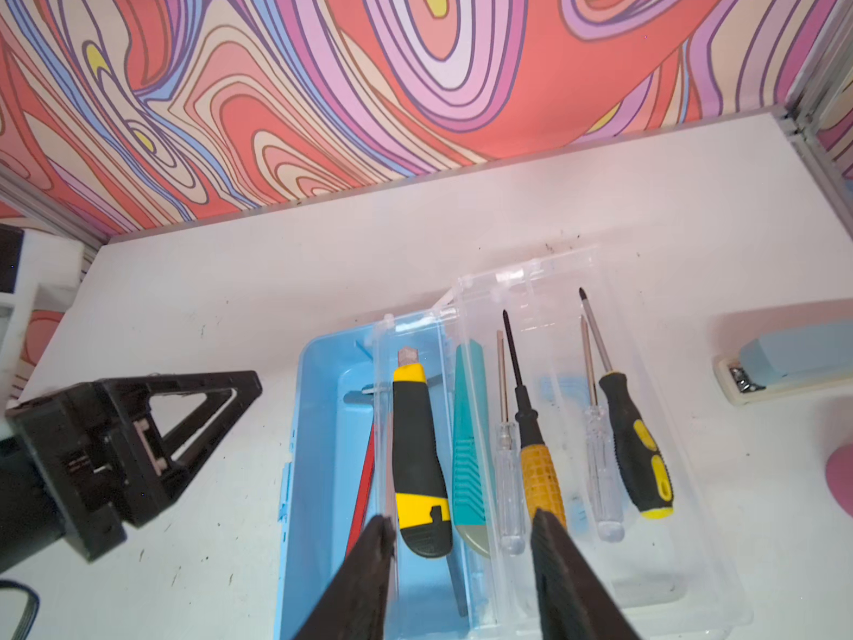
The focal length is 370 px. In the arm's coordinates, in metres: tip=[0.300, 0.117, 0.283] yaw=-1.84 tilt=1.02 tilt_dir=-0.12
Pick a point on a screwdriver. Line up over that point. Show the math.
Screwdriver: pixel (640, 463)
Spot straight below the gripper: (509, 545)
Error right in the picture ≈ 0.082 m
Error up in the picture ≈ 0.038 m
Picture right, in the arm's axes = (cos(yaw), sin(yaw)) = (cos(-1.84), sin(-1.84)) = (-0.266, -0.964)
Picture up, in the arm's axes = (-sin(yaw), cos(yaw)) = (0.964, -0.266)
Move = error right × picture right + error up × picture up = 0.082 × (-0.266, -0.964) + 0.038 × (0.964, -0.266) = (0.015, -0.089) m
New position = tip + move = (0.300, 0.117) + (0.015, -0.089) = (0.315, 0.028) m
Length of the move = √(0.015² + (-0.089)²) = 0.090 m
Lined up already (within 0.02 m)? 0.090 ≥ 0.02, so no
